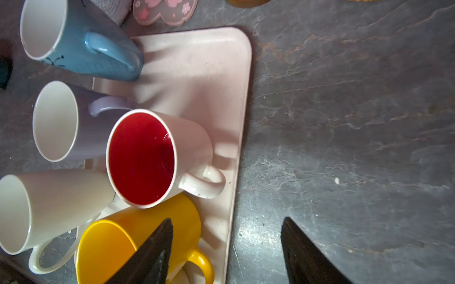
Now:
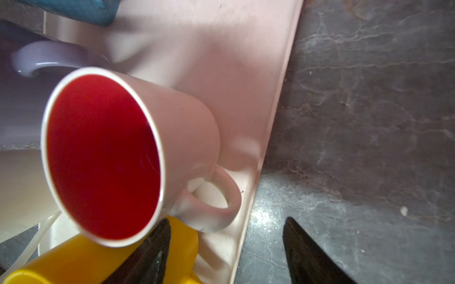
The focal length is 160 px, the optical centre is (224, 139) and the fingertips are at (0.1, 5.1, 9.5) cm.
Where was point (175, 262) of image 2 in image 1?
[181, 241]
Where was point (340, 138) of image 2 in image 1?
[288, 136]
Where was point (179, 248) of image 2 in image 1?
[183, 231]
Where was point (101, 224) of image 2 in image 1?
[139, 197]
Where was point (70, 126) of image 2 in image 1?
[122, 143]
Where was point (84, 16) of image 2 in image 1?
[122, 78]
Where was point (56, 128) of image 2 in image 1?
[114, 144]
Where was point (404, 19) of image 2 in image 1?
[312, 62]
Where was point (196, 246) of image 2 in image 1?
[199, 230]
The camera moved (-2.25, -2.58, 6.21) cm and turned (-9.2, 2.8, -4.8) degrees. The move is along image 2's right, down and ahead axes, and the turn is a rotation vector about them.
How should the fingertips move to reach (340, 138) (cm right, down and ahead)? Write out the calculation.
Match in image 1: (288, 136)
Lens distortion: small
With the camera's turn undone = (288, 136) rotated by (9.2, -2.8, 4.8) degrees = (281, 115)
Parallax in x = 281 - 340 = -59 px
Pixels from centre = 281 - 224 = 57 px
Depth = (focal length * move right - pixels from centre * move ahead) / parallax = (160 * (-2.25) - 57 * 6.21) / (-59) = (-360 - 353.97) / (-59) = -713.97 / (-59) = 12.1 cm
Right of the camera = (x - centre x) * depth / focal length = (340 - 224) * 12.1 / 160 = 8.8 cm
Down from the camera = (y - centre y) * depth / focal length = (138 - 139) * 12.1 / 160 = -0.1 cm
From the fingertips = (right, down, depth) - fingertips = (8.8, -0.1, 12.1) - (0.1, 5.1, 9.5) = (8.7, -5.2, 2.6) cm
If I closed now, would that point be between the fingertips? no
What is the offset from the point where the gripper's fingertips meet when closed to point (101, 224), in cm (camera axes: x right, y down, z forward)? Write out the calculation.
Match in image 1: (139, 197)
Lens distortion: small
With the camera's turn undone = (139, 197) rotated by (9.2, -2.8, 4.8) degrees = (129, 163)
Parallax in y = 163 - 224 = -61 px
Pixels from centre = 163 - 139 = 24 px
Depth = (focal length * move down - pixels from centre * move ahead) / parallax = (160 * (-2.58) - 24 * 6.21) / (-61) = (-412.8 - 149.04) / (-61) = -561.84 / (-61) = 9.2 cm
Right of the camera: about -7.1 cm
Down from the camera: about 4.6 cm
From the fingertips = (right, down, depth) - fingertips = (-7.1, 4.6, 9.2) - (0.1, 5.1, 9.5) = (-7.2, -0.5, -0.3) cm
If I closed now, would that point be between the fingertips? no
